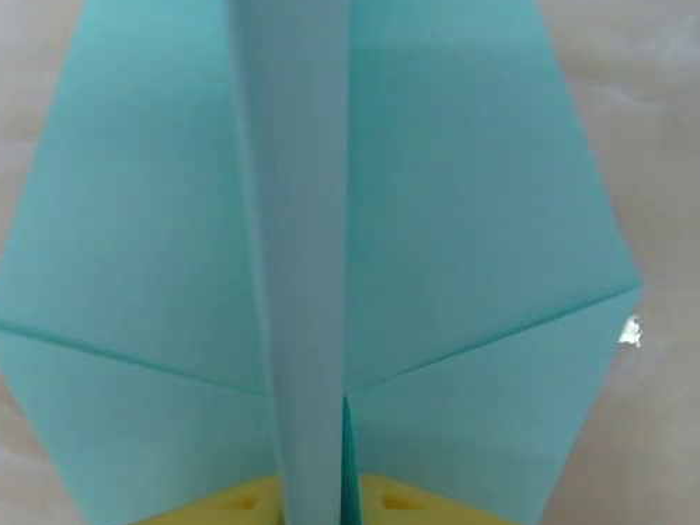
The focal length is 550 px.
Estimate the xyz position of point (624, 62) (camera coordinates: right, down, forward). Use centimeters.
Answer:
(4.5, -3.3, 9.4)

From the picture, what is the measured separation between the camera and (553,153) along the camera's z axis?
0.276 ft

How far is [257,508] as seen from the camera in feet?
0.242

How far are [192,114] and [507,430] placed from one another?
0.230 feet

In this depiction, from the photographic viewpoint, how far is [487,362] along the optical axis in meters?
0.086

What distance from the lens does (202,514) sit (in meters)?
0.072

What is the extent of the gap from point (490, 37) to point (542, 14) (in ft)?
0.052

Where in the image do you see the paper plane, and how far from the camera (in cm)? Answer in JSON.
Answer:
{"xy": [474, 229], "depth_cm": 8.5}

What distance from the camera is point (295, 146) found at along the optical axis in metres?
0.087

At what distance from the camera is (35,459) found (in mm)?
90

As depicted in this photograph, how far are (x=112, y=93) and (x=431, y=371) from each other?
6.6 centimetres

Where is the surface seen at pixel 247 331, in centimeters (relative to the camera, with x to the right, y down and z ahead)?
(-1.6, 1.1, 8.7)

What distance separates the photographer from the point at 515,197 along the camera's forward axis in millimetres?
84

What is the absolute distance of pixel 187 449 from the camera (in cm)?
8.8
